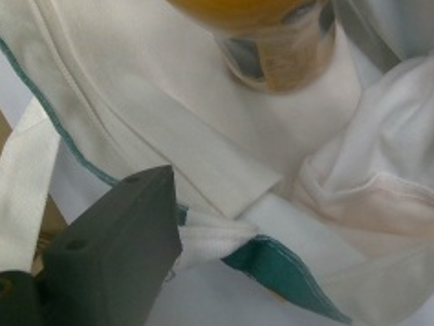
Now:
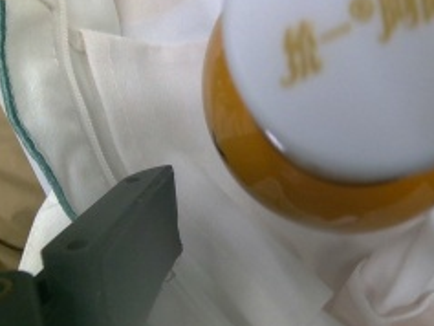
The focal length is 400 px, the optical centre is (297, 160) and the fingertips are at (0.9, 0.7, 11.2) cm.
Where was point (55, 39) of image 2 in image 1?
out of view
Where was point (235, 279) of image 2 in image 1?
[190, 160]
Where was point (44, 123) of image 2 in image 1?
[0, 13]
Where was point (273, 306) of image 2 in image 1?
[225, 180]
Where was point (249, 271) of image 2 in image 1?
[203, 154]
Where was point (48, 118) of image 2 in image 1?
[3, 9]
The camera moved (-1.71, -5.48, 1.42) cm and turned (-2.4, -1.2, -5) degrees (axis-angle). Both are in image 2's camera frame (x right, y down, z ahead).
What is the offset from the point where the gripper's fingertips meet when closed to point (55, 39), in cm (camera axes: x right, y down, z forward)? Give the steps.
Same point in image 1: out of view, so can't triangulate
Depth ~ 14.3 cm
Right of the camera ~ -8.8 cm
Down from the camera ~ -4.4 cm
Offset = (right, down, depth) - fingertips = (-8.8, -4.4, 14.3) - (0.9, 0.7, 11.2) = (-9.7, -5.1, 3.1) cm
Between the fingers? no
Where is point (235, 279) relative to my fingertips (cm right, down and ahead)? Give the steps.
Same point in image 1: (190, 160)
Lens distortion: small
With the camera's turn undone = (190, 160) rotated by (2.4, 1.2, 5) degrees = (200, 134)
Shift in y = 134 - 279 = -145 px
Pixels from centre = 134 - 160 = -26 px
Depth = (focal length * move down - pixels from centre * move ahead) / shift = (400 * (-5.48) - (-26) * 1.42) / (-145) = (-2192 - (-36.92)) / (-145) = -2155.08 / (-145) = 14.9 cm
Right of the camera = (x - centre x) * depth / focal length = (235 - 297) * 14.9 / 400 = -2.3 cm
Down from the camera = (y - centre y) * depth / focal length = (279 - 160) * 14.9 / 400 = 4.4 cm
Offset = (right, down, depth) - fingertips = (-2.3, 4.4, 14.9) - (0.9, 0.7, 11.2) = (-3.2, 3.7, 3.7) cm
Between the fingers? no
